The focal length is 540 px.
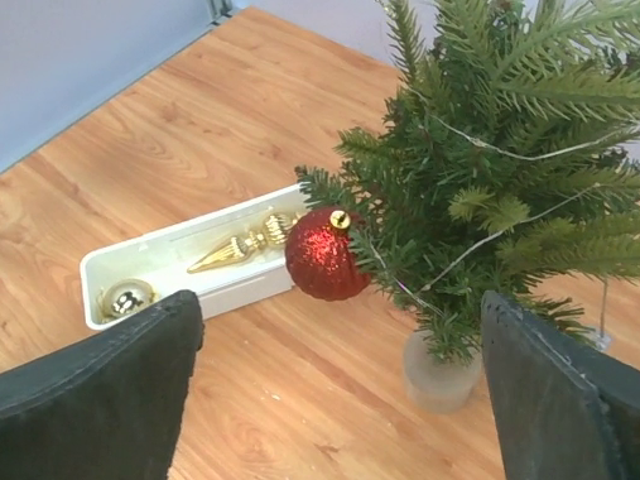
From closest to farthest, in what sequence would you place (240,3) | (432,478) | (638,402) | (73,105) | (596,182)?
(638,402) → (596,182) → (432,478) → (73,105) → (240,3)

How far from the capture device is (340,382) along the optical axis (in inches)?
21.52

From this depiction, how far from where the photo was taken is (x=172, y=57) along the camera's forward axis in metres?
0.90

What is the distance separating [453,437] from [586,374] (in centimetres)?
45.8

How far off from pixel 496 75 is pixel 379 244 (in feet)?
0.35

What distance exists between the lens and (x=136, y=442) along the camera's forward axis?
109 mm

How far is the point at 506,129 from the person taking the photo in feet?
0.79

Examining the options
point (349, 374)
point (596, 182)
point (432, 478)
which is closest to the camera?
point (596, 182)

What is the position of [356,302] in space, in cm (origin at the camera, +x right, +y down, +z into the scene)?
(4.1, 6.9, 59.7)

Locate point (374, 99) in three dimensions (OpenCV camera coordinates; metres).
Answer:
(0.081, -0.206, 0.790)

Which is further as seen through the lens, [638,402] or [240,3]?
[240,3]

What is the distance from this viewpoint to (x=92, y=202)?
725 millimetres

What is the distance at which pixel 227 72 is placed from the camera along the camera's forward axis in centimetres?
85.9

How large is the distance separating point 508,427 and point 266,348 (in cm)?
48.0

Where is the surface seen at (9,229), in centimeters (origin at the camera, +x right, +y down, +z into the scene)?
(-39.4, -1.4, 71.4)

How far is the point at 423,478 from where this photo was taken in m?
0.48

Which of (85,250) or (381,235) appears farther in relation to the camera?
(85,250)

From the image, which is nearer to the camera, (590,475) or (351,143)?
(590,475)

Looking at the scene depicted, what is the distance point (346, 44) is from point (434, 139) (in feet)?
2.24

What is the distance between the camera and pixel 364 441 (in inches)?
20.09

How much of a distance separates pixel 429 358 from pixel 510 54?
13.75 inches

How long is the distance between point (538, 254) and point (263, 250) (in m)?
0.40

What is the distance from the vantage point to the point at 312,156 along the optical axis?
0.74 meters
